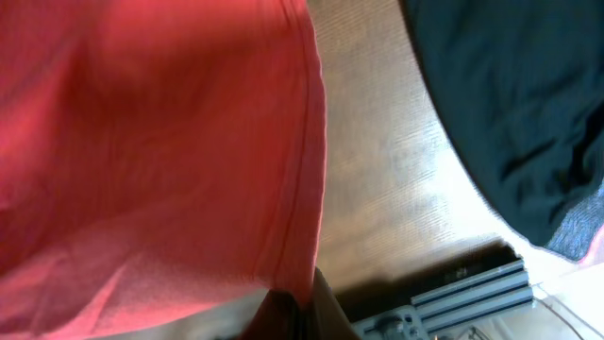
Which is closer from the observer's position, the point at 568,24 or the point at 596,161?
the point at 568,24

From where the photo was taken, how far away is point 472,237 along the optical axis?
27.3 centimetres

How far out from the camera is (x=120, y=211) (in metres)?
0.216

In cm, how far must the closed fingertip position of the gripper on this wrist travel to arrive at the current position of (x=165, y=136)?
15.4

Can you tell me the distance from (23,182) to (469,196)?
1.126ft

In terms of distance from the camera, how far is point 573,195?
0.233 m

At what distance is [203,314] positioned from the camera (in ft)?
1.033

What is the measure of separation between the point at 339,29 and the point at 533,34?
0.124m

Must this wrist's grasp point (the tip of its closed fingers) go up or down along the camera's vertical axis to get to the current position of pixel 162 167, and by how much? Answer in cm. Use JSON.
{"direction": "up", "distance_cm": 3.6}

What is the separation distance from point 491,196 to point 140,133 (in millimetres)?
273

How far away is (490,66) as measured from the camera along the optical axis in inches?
8.13

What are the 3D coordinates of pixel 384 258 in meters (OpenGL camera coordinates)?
(0.079, -0.083, -0.284)

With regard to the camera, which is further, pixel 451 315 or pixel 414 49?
pixel 451 315

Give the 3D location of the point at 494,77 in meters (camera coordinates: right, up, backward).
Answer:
(0.134, 0.063, -0.210)

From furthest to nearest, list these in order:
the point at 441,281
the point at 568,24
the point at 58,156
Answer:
the point at 441,281 > the point at 58,156 > the point at 568,24

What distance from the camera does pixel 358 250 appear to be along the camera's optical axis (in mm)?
282

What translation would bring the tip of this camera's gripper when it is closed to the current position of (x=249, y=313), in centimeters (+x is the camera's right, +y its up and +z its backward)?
(-5.1, -11.4, -22.0)

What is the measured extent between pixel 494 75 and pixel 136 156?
252mm

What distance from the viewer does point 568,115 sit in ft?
0.704

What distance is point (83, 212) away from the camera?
0.219 m

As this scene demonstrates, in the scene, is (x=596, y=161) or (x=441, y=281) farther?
(x=441, y=281)

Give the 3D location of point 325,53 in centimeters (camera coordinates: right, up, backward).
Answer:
(1.8, 8.1, -21.5)

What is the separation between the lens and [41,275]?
225 mm

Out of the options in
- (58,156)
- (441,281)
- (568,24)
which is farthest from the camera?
(441,281)

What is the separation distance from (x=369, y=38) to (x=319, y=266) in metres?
0.201

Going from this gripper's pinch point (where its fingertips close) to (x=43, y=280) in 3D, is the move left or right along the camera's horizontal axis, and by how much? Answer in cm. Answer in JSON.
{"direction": "left", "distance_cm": 18.9}

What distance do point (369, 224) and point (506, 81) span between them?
149 mm
